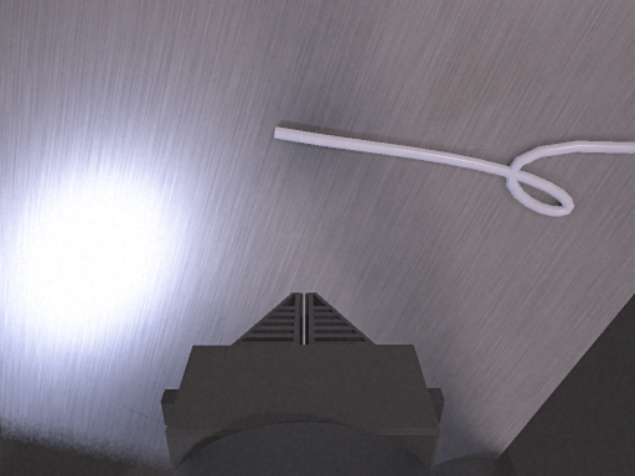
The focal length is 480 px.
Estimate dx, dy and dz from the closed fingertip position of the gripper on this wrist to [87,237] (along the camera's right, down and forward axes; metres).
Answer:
(-0.130, -0.029, 0.084)

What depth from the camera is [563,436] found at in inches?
52.18

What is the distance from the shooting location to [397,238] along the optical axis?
0.928ft

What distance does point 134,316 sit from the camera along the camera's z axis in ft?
1.015

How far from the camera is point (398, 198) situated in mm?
271

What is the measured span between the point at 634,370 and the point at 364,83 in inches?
51.45

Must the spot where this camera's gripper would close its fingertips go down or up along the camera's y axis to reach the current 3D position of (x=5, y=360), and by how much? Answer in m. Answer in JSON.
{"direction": "down", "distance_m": 0.054}

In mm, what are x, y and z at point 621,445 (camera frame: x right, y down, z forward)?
(857, 585, 1344)

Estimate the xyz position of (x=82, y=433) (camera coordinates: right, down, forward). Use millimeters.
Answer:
(-178, 148, 362)

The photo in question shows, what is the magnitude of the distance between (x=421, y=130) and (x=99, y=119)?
0.550 feet

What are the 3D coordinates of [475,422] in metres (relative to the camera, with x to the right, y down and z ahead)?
(0.119, 0.138, 0.359)

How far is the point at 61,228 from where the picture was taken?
10.95 inches

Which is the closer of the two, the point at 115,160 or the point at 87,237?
the point at 115,160

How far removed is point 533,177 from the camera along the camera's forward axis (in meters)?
0.260

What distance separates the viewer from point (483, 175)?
264mm

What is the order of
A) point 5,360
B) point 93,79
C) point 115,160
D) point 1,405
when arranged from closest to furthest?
point 93,79, point 115,160, point 5,360, point 1,405

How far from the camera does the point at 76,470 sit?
1.255 feet

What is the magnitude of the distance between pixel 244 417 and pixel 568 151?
223 mm

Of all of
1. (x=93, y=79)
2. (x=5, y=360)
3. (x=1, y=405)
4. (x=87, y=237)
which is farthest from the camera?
(x=1, y=405)

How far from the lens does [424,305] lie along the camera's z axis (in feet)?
1.006

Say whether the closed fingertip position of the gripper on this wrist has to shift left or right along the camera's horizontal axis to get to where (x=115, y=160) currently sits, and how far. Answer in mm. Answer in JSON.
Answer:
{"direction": "left", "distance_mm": 104}

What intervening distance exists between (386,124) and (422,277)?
0.327 ft

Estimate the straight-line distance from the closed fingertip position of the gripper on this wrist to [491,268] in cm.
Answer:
14.9

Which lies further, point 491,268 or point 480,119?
point 491,268

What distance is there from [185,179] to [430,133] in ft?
0.444

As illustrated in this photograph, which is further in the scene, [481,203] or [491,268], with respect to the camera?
[491,268]

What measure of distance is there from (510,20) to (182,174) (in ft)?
0.599
